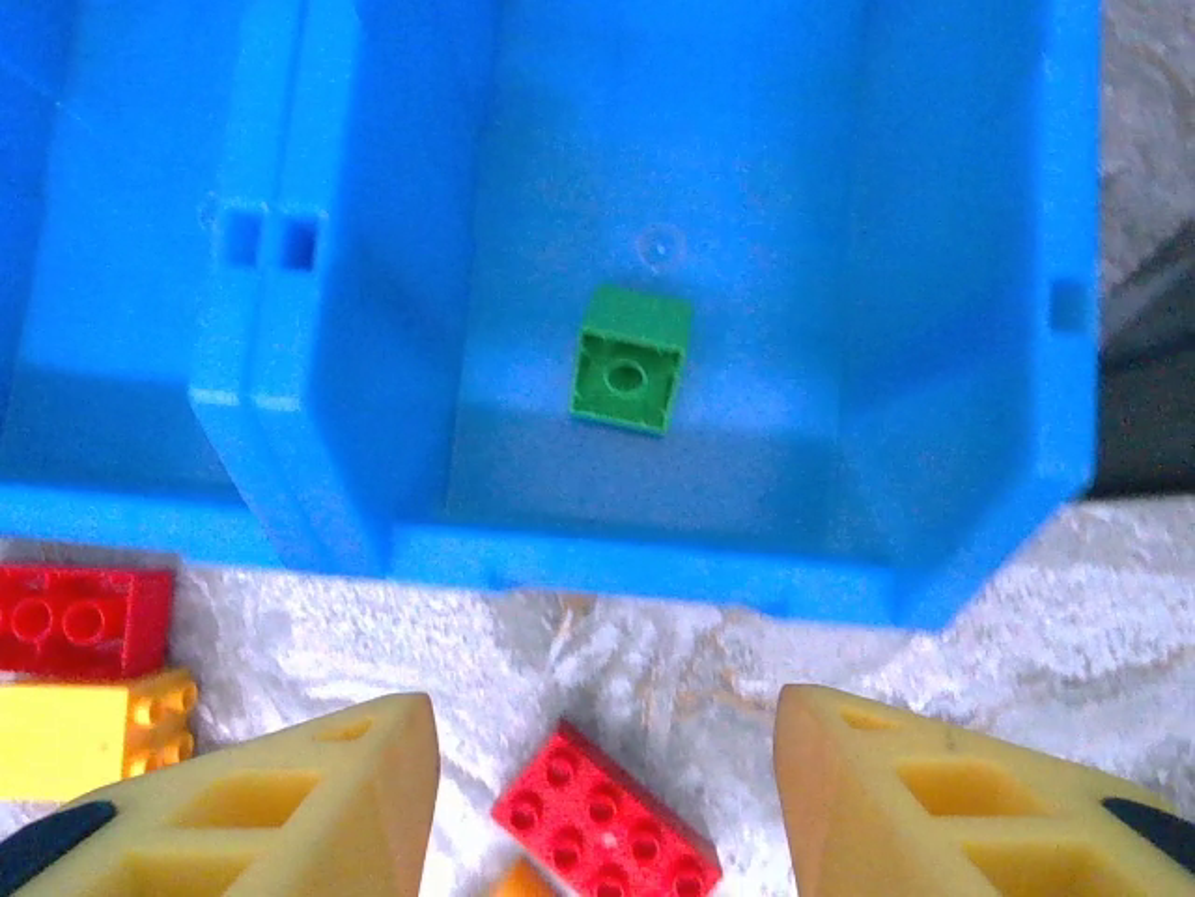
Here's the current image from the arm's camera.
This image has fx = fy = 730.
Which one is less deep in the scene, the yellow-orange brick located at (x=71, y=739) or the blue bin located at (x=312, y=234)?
The closer one is the blue bin.
